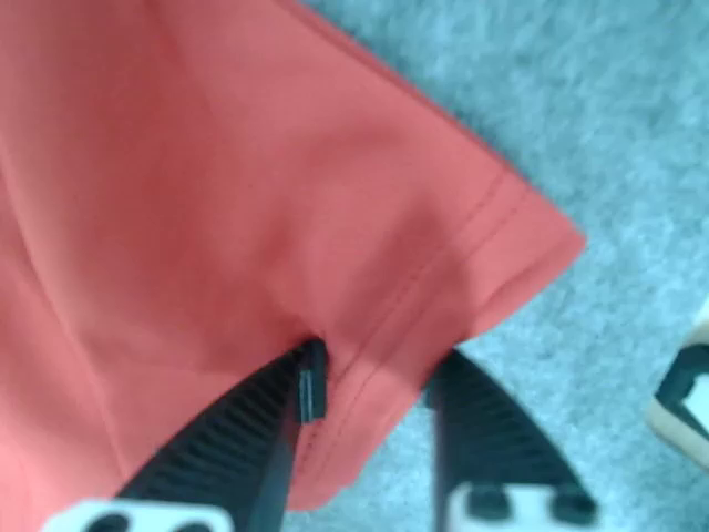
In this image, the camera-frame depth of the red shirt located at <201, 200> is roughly 10.4 cm.
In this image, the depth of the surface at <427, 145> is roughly 9.6 cm.
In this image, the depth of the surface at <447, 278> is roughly 10.9 cm.
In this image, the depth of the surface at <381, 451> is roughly 14.1 cm.
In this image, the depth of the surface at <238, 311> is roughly 11.6 cm.
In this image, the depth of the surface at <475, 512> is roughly 7.4 cm.
